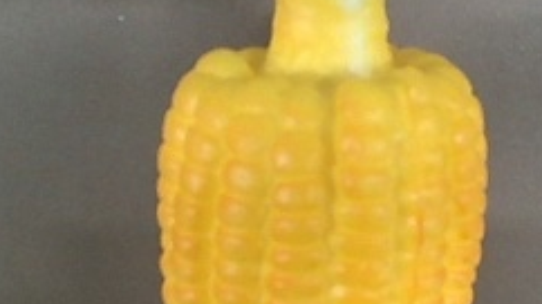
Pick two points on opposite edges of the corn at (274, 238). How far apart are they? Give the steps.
Actual span ≈ 5.0 cm
Edge pixels: (162, 238), (480, 238)
Span in pixels = 480 - 162 = 318 px
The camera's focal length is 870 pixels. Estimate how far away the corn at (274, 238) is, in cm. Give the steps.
Distance from the camera = focal length · actual span / span in pixels = 870 · 5.0 / 318 = 13.7 cm
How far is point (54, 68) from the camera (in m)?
0.202
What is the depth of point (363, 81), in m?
0.132
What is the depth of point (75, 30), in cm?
19.9
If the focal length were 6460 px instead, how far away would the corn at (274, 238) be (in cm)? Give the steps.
Distance from the camera = focal length · actual span / span in pixels = 6460 · 5.0 / 318 = 101.6 cm
